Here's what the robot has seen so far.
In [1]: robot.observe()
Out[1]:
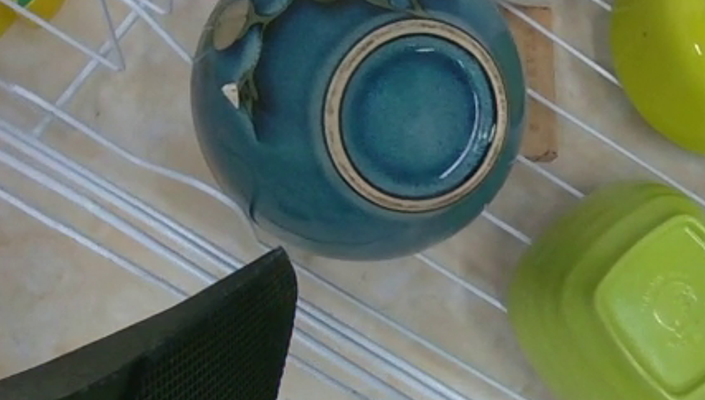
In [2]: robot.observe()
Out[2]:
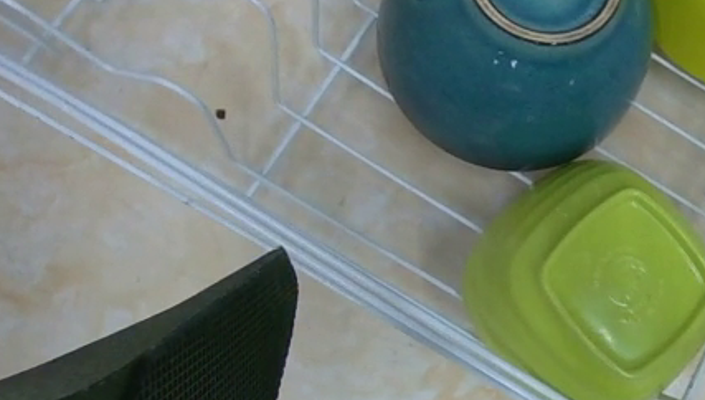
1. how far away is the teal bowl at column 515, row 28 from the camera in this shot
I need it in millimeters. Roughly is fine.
251
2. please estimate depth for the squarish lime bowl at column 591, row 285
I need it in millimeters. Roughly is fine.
256
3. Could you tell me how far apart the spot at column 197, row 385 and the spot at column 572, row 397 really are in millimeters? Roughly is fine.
196
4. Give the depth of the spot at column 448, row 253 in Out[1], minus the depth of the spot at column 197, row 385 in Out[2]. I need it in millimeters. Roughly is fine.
222
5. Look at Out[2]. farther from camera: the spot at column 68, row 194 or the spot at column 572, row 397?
spot at column 68, row 194
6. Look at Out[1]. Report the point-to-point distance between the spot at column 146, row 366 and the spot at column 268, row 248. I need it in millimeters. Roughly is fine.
235
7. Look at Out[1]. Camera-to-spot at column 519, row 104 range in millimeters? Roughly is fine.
241
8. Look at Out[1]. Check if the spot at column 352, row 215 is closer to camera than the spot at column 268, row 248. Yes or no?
yes
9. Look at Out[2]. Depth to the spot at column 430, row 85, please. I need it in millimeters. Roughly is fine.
280
